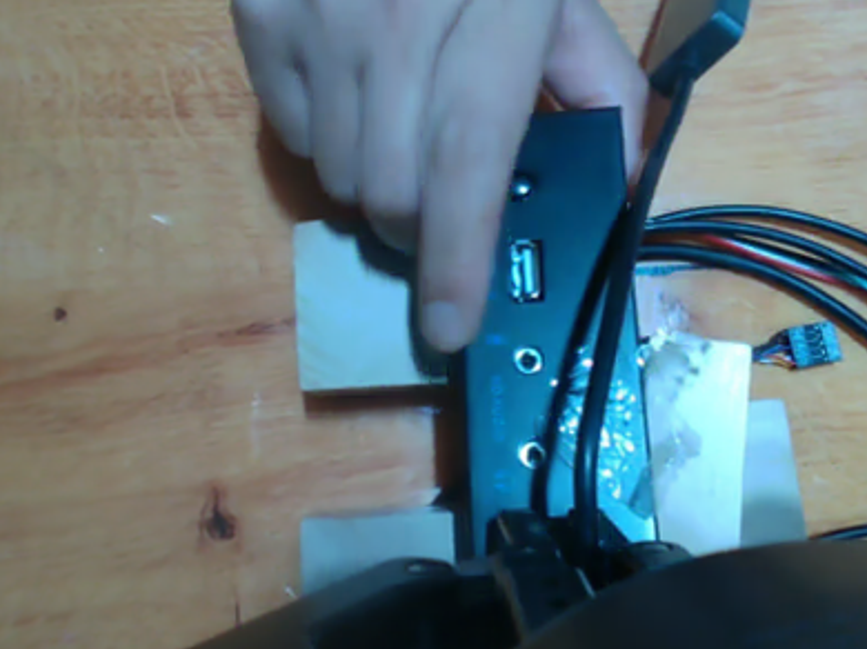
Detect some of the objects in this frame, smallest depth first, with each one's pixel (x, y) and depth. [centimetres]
white foam block: [696, 392], 24.2 cm
white foam block: [354, 316], 27.7 cm

